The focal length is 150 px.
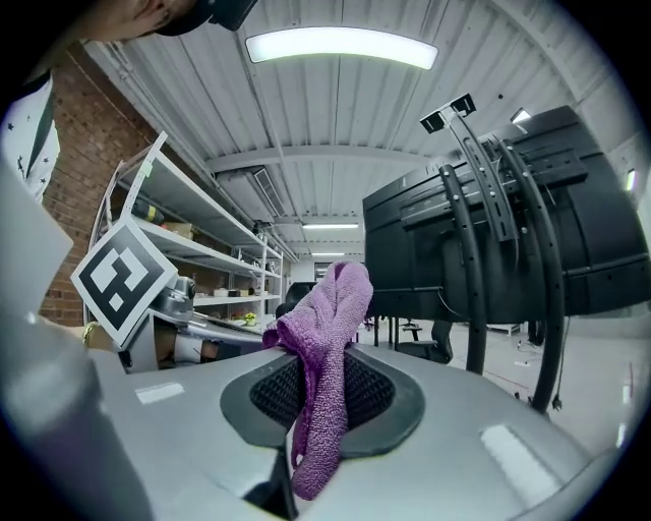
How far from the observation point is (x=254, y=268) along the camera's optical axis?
6.472 feet

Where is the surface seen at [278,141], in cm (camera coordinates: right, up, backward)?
(-51.5, 129.9, -137.8)

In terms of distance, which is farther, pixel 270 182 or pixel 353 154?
pixel 270 182

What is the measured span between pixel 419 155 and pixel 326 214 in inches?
89.63

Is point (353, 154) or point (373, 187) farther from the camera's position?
point (373, 187)

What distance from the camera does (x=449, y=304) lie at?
0.410m

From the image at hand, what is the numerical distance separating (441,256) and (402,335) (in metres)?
3.530

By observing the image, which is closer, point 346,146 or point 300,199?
point 346,146

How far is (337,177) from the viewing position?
7.545 ft

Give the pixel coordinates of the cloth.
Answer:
(319, 367)

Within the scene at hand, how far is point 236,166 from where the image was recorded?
166.9 centimetres

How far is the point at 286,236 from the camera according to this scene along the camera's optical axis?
412.6 centimetres

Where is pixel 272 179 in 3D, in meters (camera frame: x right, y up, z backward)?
(-0.889, 1.363, -2.294)

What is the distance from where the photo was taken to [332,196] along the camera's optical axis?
2.848m

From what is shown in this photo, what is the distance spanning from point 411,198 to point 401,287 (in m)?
0.361

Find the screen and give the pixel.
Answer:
[486,235]

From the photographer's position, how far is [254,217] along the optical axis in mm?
2834

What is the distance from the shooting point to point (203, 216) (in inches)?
49.88

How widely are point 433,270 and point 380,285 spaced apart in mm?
257
